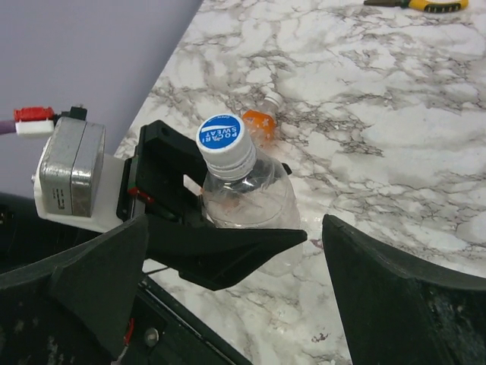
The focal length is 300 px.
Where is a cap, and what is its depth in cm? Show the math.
Pixel: (223, 140)
Opposite edges: (213, 116), (241, 178)
Size in pixels = √((241 − 213)² + (178 − 116)²) = 68 px
Physical size ≈ 3.9 cm
Depth = focal length × physical size ÷ size in pixels = 300 × 3.9 ÷ 68 = 17.2 cm
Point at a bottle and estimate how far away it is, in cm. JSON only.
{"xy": [247, 188], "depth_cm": 18.7}
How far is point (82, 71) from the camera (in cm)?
62.4
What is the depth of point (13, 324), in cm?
6.4
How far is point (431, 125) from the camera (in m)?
0.45
